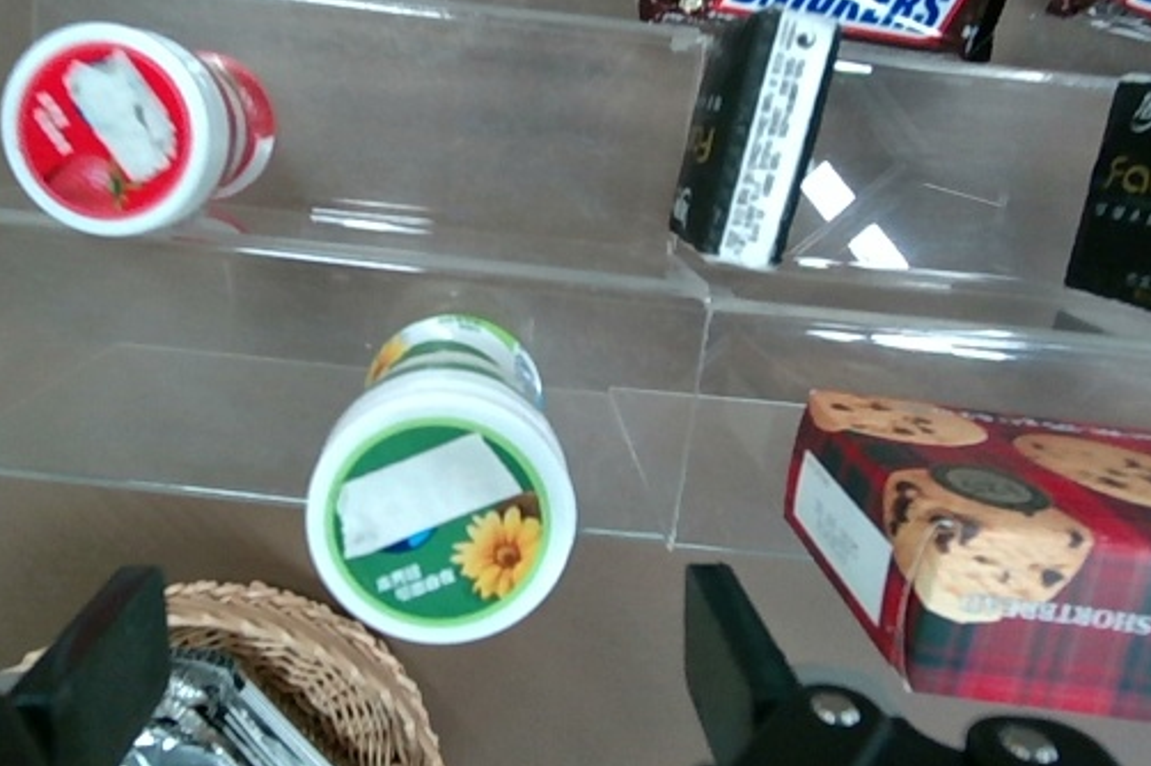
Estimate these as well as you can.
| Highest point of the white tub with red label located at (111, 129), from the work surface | 17.2 centimetres |
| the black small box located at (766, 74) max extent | 7.3 centimetres |
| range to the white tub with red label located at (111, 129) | 22.6 centimetres |
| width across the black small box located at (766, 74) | 3.7 centimetres |
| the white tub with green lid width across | 5.2 centimetres |
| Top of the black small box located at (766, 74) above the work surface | 14.3 centimetres |
